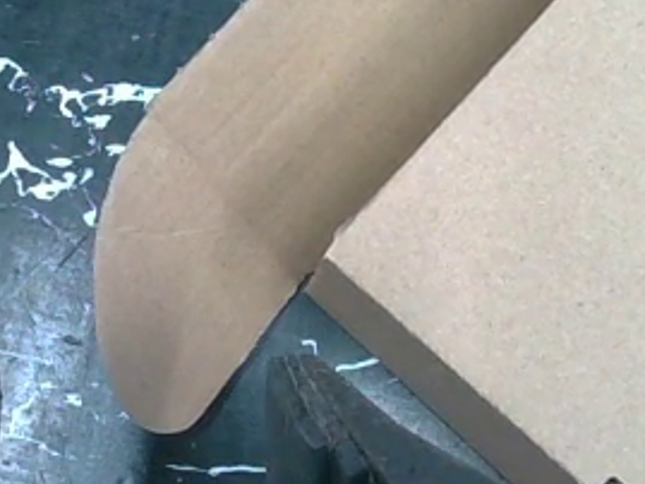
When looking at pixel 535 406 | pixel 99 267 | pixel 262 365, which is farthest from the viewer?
pixel 262 365

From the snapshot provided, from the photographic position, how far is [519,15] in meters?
0.236

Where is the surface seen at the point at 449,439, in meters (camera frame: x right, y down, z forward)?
(0.029, 0.046, 0.223)

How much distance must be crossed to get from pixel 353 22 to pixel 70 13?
0.244 feet

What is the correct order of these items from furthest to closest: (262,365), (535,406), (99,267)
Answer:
(262,365) > (99,267) > (535,406)

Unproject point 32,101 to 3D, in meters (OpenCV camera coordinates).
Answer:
(-0.073, -0.035, 0.230)

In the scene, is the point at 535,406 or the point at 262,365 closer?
the point at 535,406

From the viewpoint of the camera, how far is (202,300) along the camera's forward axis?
20.8 centimetres

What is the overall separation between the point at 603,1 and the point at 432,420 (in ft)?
0.326

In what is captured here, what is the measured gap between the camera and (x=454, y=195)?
169 mm

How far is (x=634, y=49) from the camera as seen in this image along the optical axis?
0.176 meters

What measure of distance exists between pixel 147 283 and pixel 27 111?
0.063m

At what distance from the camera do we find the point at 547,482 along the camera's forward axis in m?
0.181

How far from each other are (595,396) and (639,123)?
4.8 centimetres

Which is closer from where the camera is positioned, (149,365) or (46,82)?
(149,365)

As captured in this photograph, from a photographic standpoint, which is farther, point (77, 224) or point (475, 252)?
point (77, 224)

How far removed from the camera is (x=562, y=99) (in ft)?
0.569

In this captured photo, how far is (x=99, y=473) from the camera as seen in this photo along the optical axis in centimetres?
21.8

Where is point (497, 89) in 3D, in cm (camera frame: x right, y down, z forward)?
(3.0, -2.7, 17.3)

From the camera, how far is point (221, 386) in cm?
21.4

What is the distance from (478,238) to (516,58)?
0.108ft

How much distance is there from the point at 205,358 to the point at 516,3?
11.2 cm

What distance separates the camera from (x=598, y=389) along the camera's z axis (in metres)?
0.166
